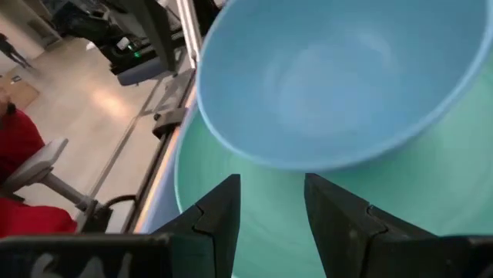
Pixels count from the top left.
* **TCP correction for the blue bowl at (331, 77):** 5 centimetres right / 3 centimetres up
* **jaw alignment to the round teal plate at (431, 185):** 9 centimetres right / 2 centimetres down
